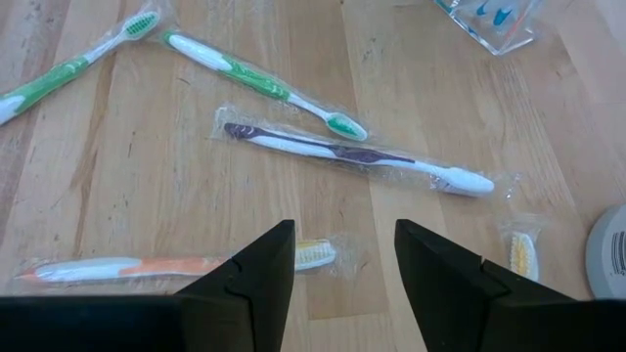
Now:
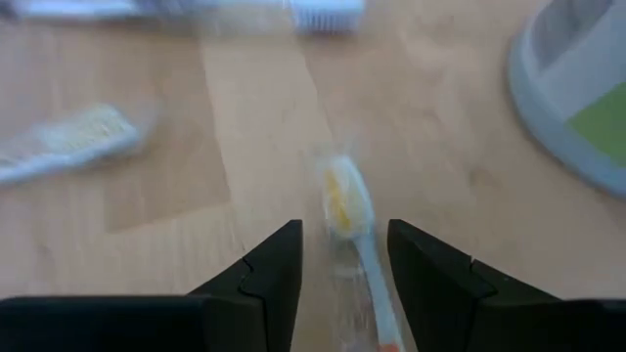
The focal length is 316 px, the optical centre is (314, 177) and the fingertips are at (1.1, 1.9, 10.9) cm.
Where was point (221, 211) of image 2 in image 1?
[382, 316]
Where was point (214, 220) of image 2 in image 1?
[377, 322]
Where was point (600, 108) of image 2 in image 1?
out of view
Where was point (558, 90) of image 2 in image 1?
out of view
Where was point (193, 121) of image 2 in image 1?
[367, 247]
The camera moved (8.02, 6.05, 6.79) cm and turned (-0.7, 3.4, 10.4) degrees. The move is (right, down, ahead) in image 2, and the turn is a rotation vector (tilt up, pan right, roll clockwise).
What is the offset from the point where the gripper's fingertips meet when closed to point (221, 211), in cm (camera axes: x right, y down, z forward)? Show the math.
Same point in image 1: (382, 316)
Lens distortion: small
Corrected for the turn = (382, 316) rotated by (0.7, -3.4, -10.4) degrees = (385, 297)
Shift in x = 385 - 221 = 164 px
Pixels from centre = 385 - 314 = 71 px
Depth = (focal length * move right - pixels from centre * move ahead) / shift = (316 * 8.02 - 71 * 6.79) / 164 = (2534.32 - 482.09) / 164 = 2052.23 / 164 = 12.5 cm
Right of the camera = (x - centre x) * depth / focal length = (221 - 314) * 12.5 / 316 = -3.7 cm
Down from the camera = (y - centre y) * depth / focal length = (211 - 177) * 12.5 / 316 = 1.3 cm
From the fingertips = (right, down, depth) - fingertips = (-3.7, 1.3, 12.5) - (1.1, 1.9, 10.9) = (-4.8, -0.6, 1.6) cm
Between the fingers? no
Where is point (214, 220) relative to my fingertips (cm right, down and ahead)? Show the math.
Same point in image 1: (377, 322)
Lens distortion: small
Corrected for the turn = (377, 322) rotated by (0.7, -3.4, -10.4) degrees = (382, 304)
Shift in x = 382 - 214 = 168 px
Pixels from centre = 382 - 314 = 68 px
Depth = (focal length * move right - pixels from centre * move ahead) / shift = (316 * 8.02 - 68 * 6.79) / 168 = (2534.32 - 461.72) / 168 = 2072.6 / 168 = 12.3 cm
Right of the camera = (x - centre x) * depth / focal length = (214 - 314) * 12.3 / 316 = -3.9 cm
Down from the camera = (y - centre y) * depth / focal length = (220 - 177) * 12.3 / 316 = 1.7 cm
From the fingertips = (right, down, depth) - fingertips = (-3.9, 1.7, 12.3) - (1.1, 1.9, 10.9) = (-5.0, -0.2, 1.4) cm
Between the fingers? maybe
